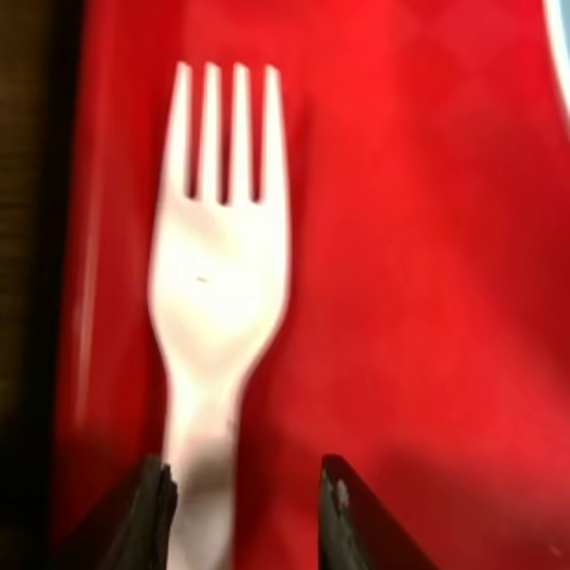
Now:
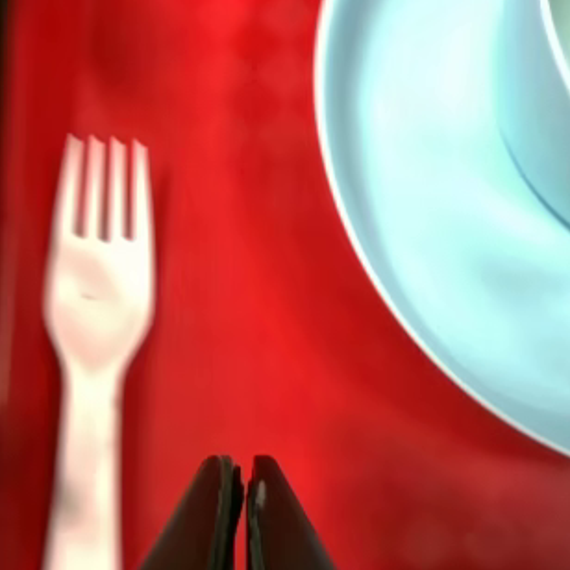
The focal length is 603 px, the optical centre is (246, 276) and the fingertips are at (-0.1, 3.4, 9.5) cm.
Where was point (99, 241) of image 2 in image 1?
[217, 205]
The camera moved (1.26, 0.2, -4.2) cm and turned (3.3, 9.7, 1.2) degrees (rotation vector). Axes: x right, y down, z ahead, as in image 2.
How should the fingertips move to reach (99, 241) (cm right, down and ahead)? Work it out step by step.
Same point in image 1: (217, 205)
Lens distortion: small
Corrected for the turn = (217, 205) rotated by (-3.3, -9.7, -1.2) degrees = (112, 241)
Disparity in x = 112 - 99 = 13 px
Pixels from centre = 112 - 246 = -134 px
Depth = (focal length * move right - pixels from centre * move ahead) / disparity = (603 * 1.26 - (-134) * (-4.2)) / 13 = (759.78 - 562.8) / 13 = 196.98 / 13 = 15.2 cm
Right of the camera = (x - centre x) * depth / focal length = (99 - 246) * 15.2 / 603 = -3.7 cm
Down from the camera = (y - centre y) * depth / focal length = (241 - 276) * 15.2 / 603 = -0.9 cm
From the fingertips = (right, down, depth) - fingertips = (-3.7, -0.9, 15.2) - (-0.1, 3.4, 9.5) = (-3.6, -4.3, 5.7) cm
Is that point where the fingertips would close? no
